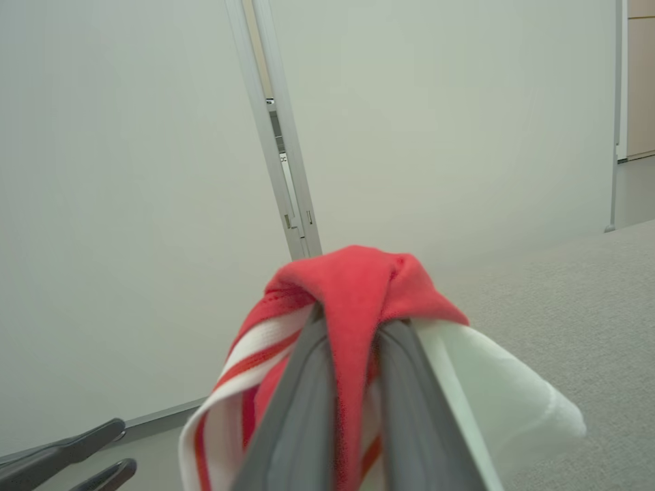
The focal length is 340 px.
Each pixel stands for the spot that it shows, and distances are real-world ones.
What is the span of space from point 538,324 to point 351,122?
0.599 m

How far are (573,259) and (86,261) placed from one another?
0.981 metres

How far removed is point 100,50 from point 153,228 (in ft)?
1.216

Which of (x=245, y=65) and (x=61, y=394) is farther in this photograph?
(x=61, y=394)

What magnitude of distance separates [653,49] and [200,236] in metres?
3.729

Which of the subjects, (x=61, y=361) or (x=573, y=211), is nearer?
(x=61, y=361)

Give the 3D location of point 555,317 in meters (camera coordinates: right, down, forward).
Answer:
(0.293, 0.093, 0.412)

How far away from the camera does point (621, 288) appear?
0.431m

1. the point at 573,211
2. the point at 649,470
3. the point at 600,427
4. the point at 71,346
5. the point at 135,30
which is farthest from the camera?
the point at 573,211

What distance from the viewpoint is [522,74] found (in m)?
0.850

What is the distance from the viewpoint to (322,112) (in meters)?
0.785

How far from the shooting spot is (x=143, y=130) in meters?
0.726

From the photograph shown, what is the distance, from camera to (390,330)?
0.267ft

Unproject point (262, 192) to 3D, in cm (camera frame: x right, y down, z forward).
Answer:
(-15.4, -12.5, 80.4)

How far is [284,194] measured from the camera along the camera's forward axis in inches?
32.13

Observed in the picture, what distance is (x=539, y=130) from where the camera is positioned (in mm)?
897

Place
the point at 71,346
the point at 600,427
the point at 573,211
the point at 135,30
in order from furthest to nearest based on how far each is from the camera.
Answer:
the point at 573,211 > the point at 71,346 > the point at 135,30 > the point at 600,427

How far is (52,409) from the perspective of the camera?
0.828 meters

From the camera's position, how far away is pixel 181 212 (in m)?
0.780

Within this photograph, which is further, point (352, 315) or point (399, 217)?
point (399, 217)

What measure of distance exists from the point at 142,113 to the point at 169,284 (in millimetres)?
383

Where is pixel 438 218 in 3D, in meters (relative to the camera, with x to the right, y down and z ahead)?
(0.304, -0.073, 0.900)

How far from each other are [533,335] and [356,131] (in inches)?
23.51
